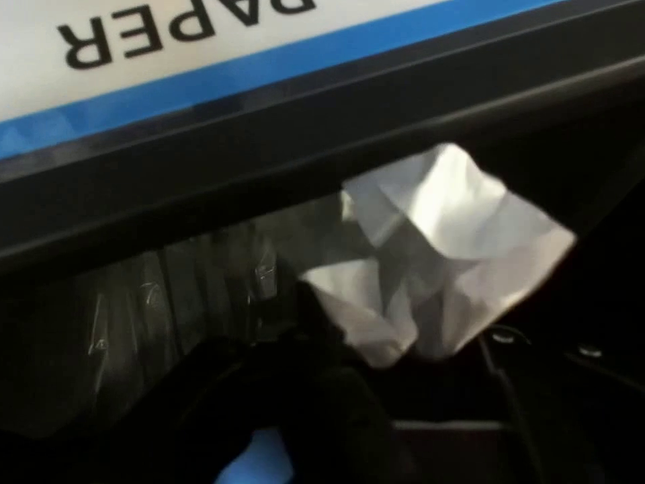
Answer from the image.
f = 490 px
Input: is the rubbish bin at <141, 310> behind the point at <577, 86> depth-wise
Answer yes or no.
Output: Yes.
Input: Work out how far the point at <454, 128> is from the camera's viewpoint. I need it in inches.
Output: 5.0
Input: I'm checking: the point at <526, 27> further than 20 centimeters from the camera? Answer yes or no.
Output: No.
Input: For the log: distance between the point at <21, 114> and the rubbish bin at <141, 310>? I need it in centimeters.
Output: 35.7
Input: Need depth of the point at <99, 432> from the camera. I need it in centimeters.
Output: 36.3
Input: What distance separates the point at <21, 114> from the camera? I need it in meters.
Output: 0.114
